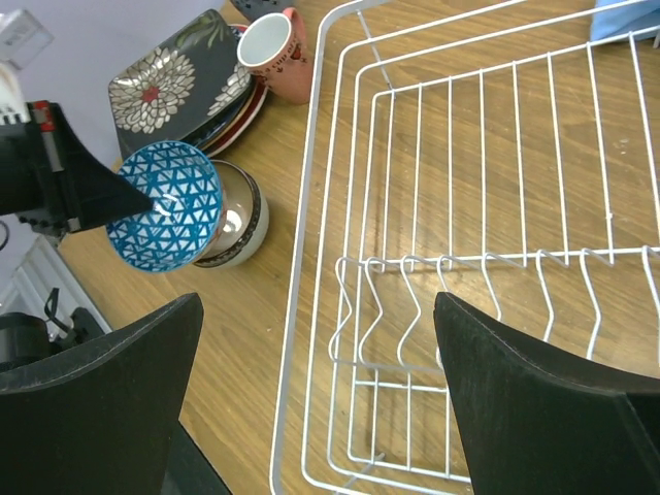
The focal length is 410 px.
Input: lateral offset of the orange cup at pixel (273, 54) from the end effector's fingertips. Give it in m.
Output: Left by 0.058 meters.
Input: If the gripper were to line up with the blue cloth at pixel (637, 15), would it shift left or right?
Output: Right.
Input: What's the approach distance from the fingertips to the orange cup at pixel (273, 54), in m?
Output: Roughly 0.385 meters.
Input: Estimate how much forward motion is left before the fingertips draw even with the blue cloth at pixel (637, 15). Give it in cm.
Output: Roughly 27.9 centimeters.
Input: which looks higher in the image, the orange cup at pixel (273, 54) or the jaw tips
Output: The orange cup at pixel (273, 54).
